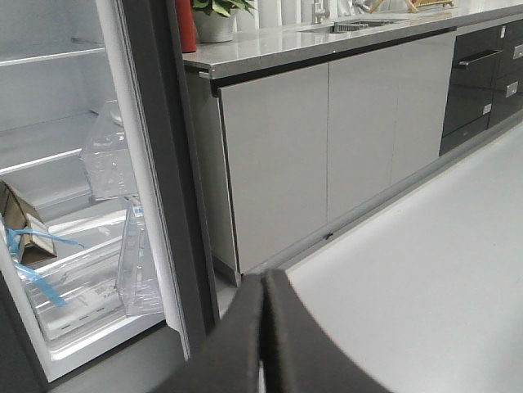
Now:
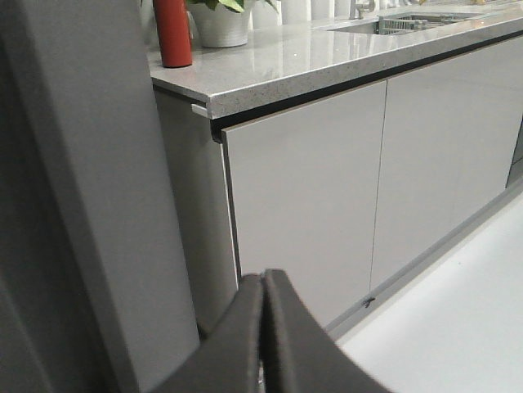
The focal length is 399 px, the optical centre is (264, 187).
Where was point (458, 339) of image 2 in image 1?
[455, 336]
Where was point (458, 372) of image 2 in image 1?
[455, 368]
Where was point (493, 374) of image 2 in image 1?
[489, 370]
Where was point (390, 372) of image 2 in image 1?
[388, 367]
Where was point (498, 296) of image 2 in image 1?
[497, 295]
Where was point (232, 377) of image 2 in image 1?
on the gripper
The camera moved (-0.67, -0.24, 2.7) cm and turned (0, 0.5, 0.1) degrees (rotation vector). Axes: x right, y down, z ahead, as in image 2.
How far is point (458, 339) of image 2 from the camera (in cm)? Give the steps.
Same point in image 1: (455, 336)
Lens distortion: small
Corrected for the turn = (455, 336) rotated by (0, -0.5, -0.1) degrees = (451, 335)
Disparity in x = 451 − 458 = -7 px, too small to triangulate
Depth by eye ≈ 118.5 cm
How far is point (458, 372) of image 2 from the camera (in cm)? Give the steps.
Same point in image 1: (455, 368)
Lens distortion: small
Corrected for the turn = (455, 368) rotated by (0, -0.5, -0.1) degrees = (451, 367)
Disparity in x = 451 − 458 = -7 px, too small to triangulate
Depth by eye ≈ 108.6 cm
